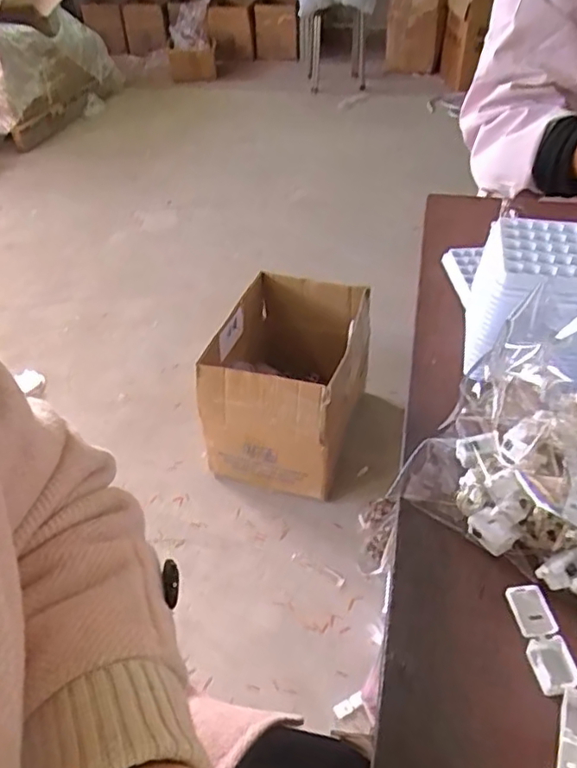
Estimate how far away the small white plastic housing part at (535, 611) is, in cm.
34.0
